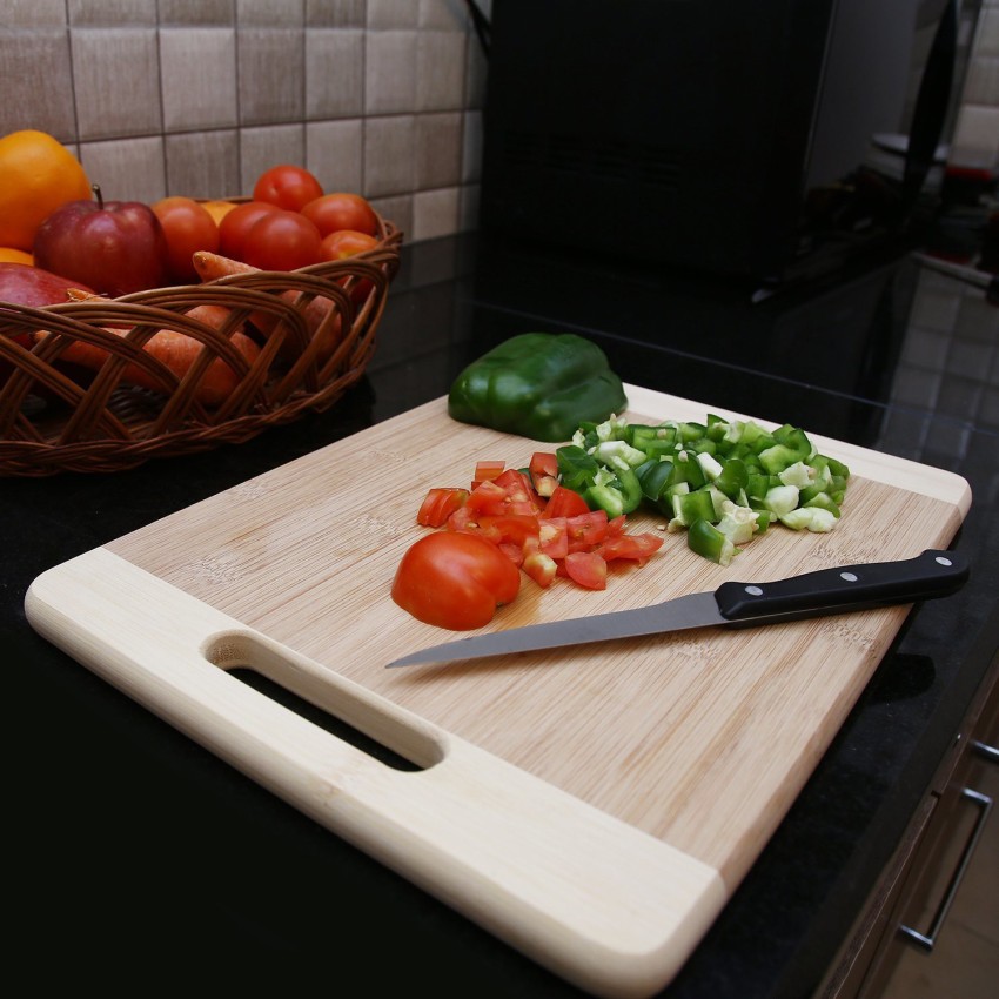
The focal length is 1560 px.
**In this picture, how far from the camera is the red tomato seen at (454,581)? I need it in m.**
0.620

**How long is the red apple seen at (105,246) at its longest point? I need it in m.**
0.064

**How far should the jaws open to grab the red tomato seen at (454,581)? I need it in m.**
0.050

